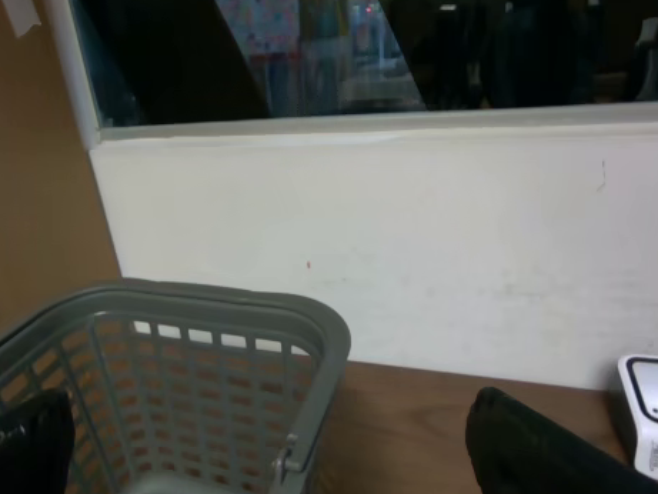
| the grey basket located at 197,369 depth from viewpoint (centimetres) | 44.4 |
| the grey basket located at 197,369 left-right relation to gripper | left |
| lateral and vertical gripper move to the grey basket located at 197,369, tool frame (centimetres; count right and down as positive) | (-6.8, 22.8) |
